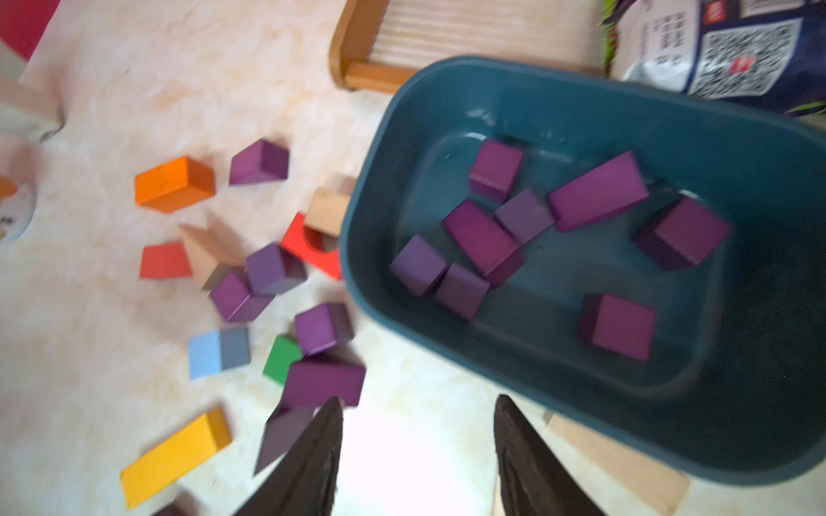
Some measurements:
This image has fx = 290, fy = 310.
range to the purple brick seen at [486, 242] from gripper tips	13 centimetres.
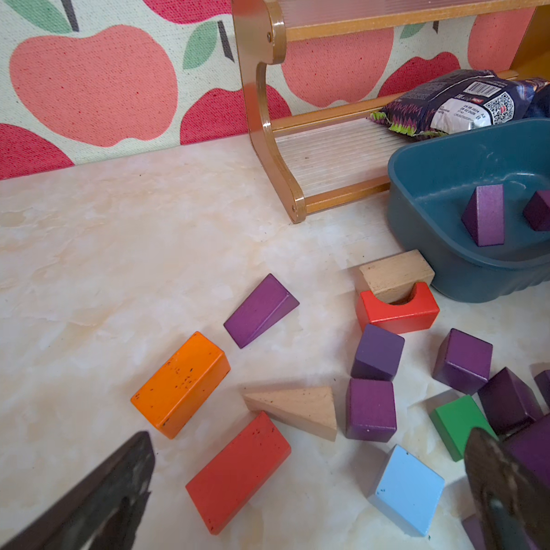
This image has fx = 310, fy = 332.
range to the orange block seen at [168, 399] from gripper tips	14 centimetres.
